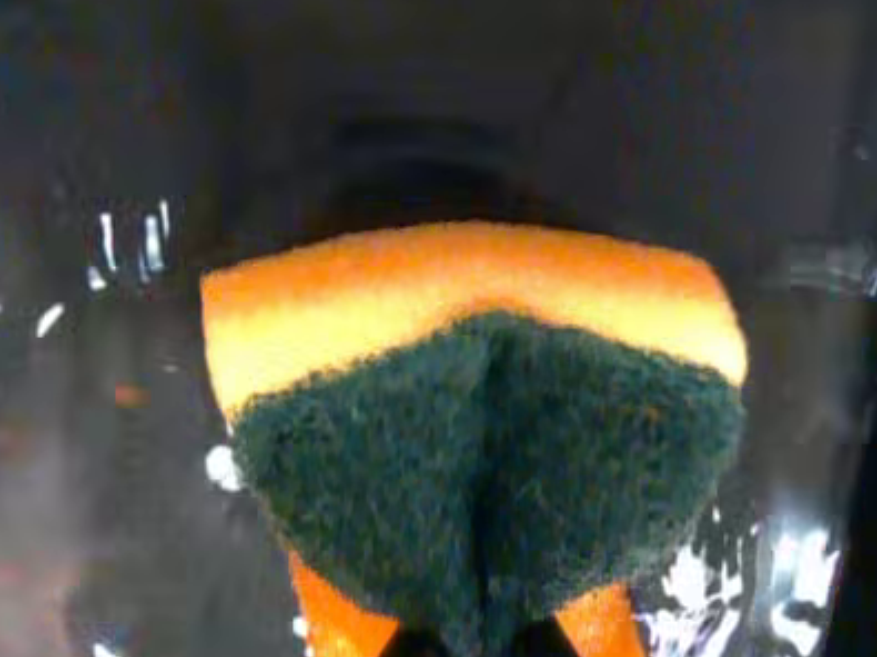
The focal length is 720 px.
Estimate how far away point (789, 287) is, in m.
0.123
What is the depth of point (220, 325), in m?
0.085
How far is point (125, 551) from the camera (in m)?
0.126
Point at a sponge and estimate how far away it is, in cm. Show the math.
Location: (478, 374)
Endpoints: (265, 501), (707, 501)
Size in pixels = 707 − 265 = 442 px
Real size ≈ 5.6 cm
Distance = focal length × real size ÷ size in pixels = 720 × 5.6 ÷ 442 = 9.1 cm
